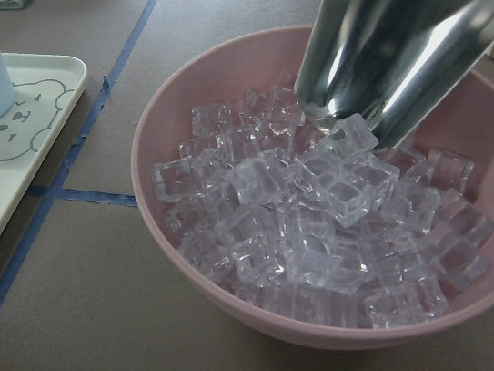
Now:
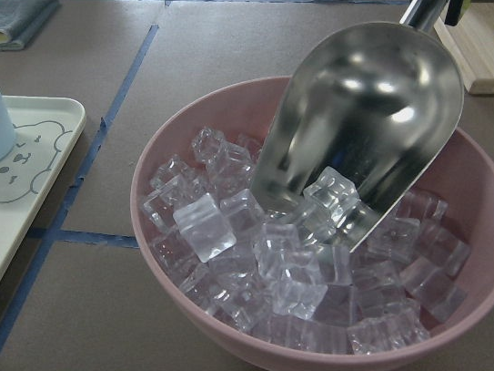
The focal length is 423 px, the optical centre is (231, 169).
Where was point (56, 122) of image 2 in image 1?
[57, 81]
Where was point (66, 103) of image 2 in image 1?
[68, 61]
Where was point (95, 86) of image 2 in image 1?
[98, 45]
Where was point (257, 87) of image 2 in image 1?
[271, 37]
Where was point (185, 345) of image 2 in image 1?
[192, 305]
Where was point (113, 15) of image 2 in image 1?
out of view
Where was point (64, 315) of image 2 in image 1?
[65, 273]
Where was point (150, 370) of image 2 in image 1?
[155, 329]
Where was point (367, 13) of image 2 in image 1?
out of view
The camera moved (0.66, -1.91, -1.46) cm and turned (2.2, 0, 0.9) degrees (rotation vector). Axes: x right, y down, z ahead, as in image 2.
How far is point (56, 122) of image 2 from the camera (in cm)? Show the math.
In image 1: (57, 81)
Lens distortion: small
Without the rotation = (57, 81) rotated by (-2.2, 0, -0.9) degrees = (57, 101)
Disparity in y = 101 - 122 = -21 px
Pixels from centre = 101 - 169 = -68 px
Depth = (focal length * move down - pixels from centre * move ahead) / disparity = (423 * (-1.91) - (-68) * (-1.46)) / (-21) = (-807.93 - 99.28) / (-21) = -907.21 / (-21) = 43.2 cm
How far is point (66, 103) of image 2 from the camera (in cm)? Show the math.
In image 1: (68, 61)
Lens distortion: small
Without the rotation = (68, 61) rotated by (-2.2, 0, -0.9) degrees = (68, 81)
Disparity in y = 81 - 103 = -22 px
Pixels from centre = 81 - 169 = -88 px
Depth = (focal length * move down - pixels from centre * move ahead) / disparity = (423 * (-1.91) - (-88) * (-1.46)) / (-22) = (-807.93 - 128.48) / (-22) = -936.41 / (-22) = 42.6 cm
